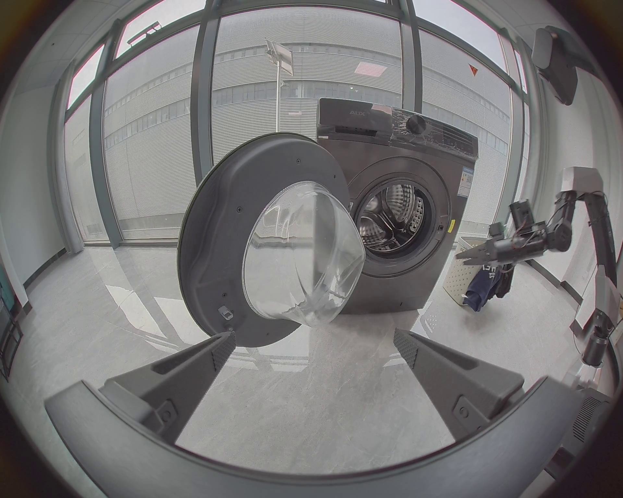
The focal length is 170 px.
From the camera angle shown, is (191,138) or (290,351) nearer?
(290,351)

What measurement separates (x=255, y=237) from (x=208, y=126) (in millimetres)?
1315

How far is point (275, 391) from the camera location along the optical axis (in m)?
0.459

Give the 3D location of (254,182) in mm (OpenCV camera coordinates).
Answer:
(-75, -88, 208)

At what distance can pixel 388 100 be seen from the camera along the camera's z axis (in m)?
0.896

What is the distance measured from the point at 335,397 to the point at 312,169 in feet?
2.180

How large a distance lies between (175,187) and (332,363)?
65.01 inches

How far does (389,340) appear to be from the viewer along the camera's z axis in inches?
25.23

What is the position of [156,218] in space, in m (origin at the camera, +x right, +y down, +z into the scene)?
(-1.479, -0.289, 1.258)

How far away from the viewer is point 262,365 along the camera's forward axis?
541 millimetres

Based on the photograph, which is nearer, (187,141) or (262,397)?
(262,397)

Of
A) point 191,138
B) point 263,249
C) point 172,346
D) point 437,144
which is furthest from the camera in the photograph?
point 191,138

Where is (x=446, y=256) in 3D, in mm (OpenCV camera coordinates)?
(588, 36, 608)

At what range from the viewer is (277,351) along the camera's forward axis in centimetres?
60.0

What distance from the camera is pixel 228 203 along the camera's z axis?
7.47 inches

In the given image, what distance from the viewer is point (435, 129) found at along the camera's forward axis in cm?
38.1

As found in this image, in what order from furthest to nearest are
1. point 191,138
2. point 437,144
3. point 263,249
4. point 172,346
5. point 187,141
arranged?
point 187,141, point 191,138, point 172,346, point 437,144, point 263,249

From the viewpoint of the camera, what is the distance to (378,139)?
414mm

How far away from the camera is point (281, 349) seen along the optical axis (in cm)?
60.9

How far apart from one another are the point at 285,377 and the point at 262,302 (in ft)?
1.426

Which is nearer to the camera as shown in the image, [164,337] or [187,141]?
[164,337]

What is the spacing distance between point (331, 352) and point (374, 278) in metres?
0.348

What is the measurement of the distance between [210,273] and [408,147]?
1.922 ft
